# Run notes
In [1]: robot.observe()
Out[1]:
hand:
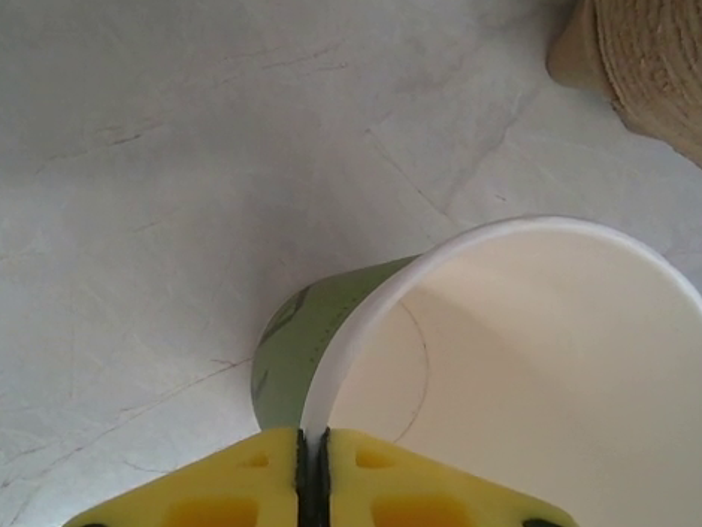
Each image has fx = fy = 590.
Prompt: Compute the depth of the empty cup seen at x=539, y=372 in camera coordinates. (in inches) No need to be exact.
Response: About 6 inches

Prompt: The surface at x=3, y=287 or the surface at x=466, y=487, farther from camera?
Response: The surface at x=3, y=287

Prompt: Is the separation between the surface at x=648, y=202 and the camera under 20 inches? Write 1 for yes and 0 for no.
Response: 1

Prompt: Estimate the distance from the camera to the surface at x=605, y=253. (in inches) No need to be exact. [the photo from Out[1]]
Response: About 4 inches

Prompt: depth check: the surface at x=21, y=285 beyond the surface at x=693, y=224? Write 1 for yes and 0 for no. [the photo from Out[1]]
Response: 0

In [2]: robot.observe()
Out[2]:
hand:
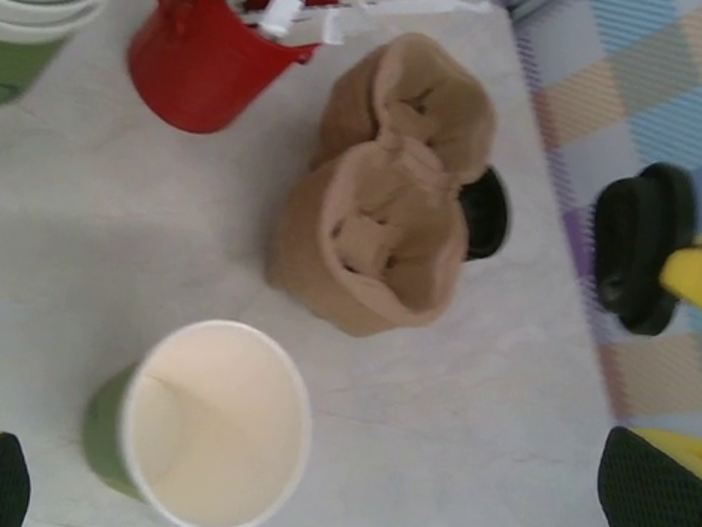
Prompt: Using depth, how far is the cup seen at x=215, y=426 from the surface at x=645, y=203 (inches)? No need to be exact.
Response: About 10 inches

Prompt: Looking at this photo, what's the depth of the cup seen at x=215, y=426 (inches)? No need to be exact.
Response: About 13 inches

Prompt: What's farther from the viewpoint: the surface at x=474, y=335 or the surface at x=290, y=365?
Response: The surface at x=474, y=335

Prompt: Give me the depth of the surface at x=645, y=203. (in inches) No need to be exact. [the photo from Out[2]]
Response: About 11 inches

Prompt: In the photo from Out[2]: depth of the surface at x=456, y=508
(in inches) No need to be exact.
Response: About 19 inches

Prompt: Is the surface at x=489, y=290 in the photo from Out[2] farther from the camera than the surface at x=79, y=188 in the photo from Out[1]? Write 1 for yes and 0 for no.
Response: 1

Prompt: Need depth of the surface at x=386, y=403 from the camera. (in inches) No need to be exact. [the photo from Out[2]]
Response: About 18 inches

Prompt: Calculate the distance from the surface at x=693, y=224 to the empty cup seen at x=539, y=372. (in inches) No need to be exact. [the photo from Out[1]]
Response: About 6 inches

